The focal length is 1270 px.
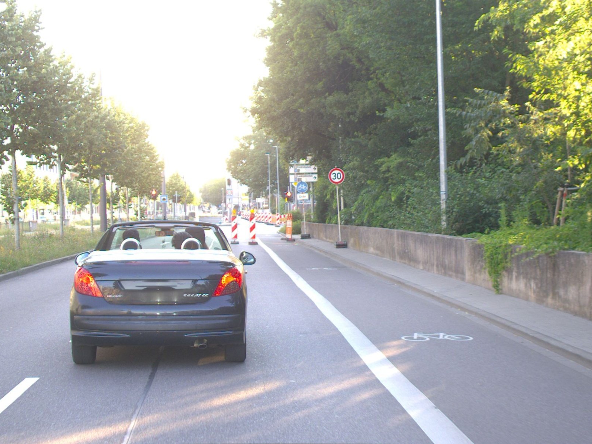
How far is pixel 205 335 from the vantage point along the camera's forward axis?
11.3 metres

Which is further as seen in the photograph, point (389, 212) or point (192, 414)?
point (389, 212)

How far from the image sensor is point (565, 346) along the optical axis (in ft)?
42.9

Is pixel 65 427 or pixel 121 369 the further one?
pixel 121 369

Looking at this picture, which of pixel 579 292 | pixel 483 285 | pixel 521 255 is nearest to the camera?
pixel 579 292

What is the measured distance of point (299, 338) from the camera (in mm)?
14677

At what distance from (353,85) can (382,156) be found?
8976 mm

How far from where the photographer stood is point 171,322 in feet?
36.8

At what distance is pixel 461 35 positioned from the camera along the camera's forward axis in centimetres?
3066

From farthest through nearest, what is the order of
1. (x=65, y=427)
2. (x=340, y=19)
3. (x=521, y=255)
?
(x=340, y=19)
(x=521, y=255)
(x=65, y=427)

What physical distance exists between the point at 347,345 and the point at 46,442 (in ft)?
19.5

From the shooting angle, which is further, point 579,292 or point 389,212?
point 389,212

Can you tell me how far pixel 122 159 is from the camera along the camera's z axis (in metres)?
57.6

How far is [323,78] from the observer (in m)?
49.0

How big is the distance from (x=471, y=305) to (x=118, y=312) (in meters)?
8.20

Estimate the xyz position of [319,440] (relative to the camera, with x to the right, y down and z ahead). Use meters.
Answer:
(0.16, 1.45, 8.44)

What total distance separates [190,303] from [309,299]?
32.6 feet

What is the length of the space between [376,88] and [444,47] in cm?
1415

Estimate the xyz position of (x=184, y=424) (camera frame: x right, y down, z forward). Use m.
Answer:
(-0.79, 1.42, 8.94)

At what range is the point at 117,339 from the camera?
36.8 feet

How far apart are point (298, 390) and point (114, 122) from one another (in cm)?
4709

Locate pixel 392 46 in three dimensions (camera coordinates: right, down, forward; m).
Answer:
(2.61, -4.74, 34.46)

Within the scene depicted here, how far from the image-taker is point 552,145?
89.4 feet
